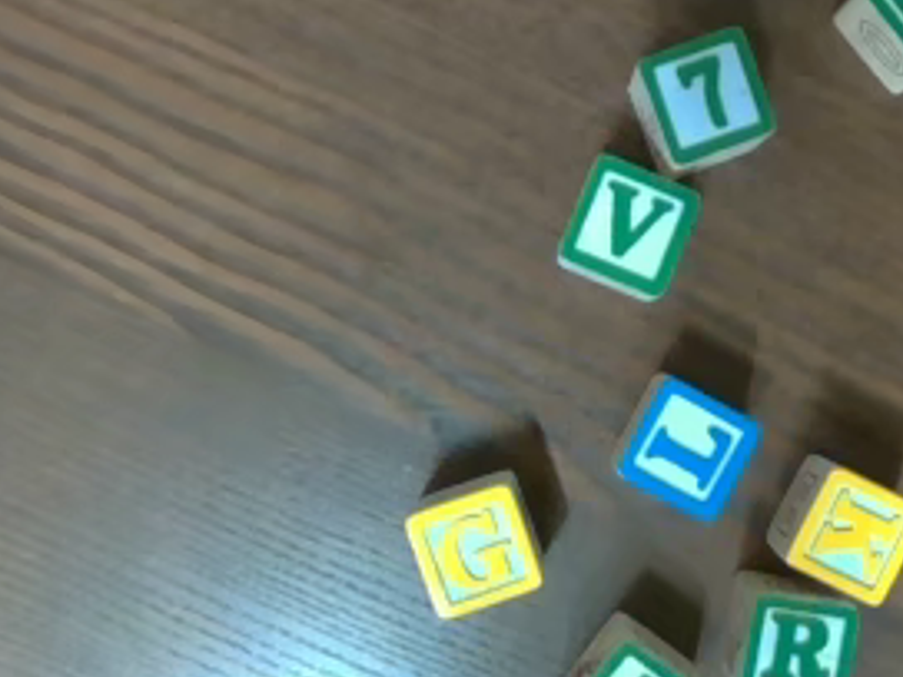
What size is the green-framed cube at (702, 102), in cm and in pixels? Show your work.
Physical size ≈ 3.4 cm
Edge pixels: (643, 124), (761, 81)
Size in pixels = √((761 - 643)² + (124 - 81)²) = 126 px
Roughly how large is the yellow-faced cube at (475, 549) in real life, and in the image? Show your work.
Physical size ≈ 3.3 cm
Edge pixels: (454, 487), (494, 603)
Size in pixels = √((494 - 454)² + (603 - 487)²) = 123 px
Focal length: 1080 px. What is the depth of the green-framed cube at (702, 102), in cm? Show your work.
Distance = focal length × physical size / size in pixels = 1080 × 3.4 / 126 = 29.1 cm
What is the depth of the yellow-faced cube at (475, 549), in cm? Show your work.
Distance = focal length × physical size / size in pixels = 1080 × 3.3 / 123 = 29.0 cm
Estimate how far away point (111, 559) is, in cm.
31.5
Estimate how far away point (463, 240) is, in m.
0.314
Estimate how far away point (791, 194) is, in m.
0.318
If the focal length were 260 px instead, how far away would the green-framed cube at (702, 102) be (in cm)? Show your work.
Distance = focal length × physical size / size in pixels = 260 × 3.4 / 126 = 7.0 cm
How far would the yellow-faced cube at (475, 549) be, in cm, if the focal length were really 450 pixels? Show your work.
Distance = focal length × physical size / size in pixels = 450 × 3.3 / 123 = 12.1 cm
